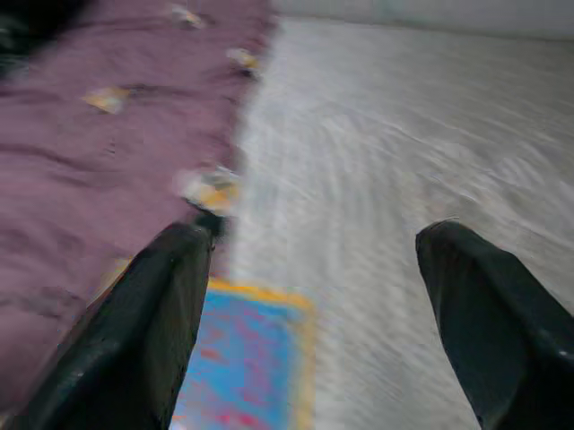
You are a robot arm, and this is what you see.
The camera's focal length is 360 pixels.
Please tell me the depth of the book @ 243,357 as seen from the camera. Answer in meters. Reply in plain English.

It's about 0.303 m away.

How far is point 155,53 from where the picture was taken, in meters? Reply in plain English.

That's 0.789 m.

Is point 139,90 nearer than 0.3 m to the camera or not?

No

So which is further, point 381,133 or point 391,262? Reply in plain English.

Point 381,133 sits farther back.

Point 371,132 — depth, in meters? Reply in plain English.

It's roughly 0.641 m from the lens.

